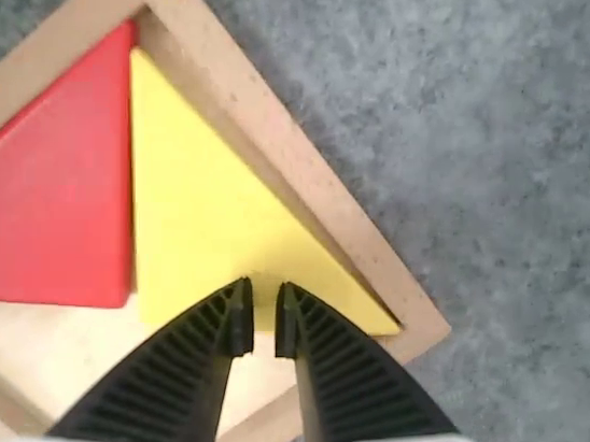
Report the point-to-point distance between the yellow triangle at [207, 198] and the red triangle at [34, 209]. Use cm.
4.1 cm
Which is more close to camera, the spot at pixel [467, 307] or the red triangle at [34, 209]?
the red triangle at [34, 209]
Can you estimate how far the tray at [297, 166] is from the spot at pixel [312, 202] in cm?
1.0 cm
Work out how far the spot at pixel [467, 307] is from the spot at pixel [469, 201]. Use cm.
3.2 cm
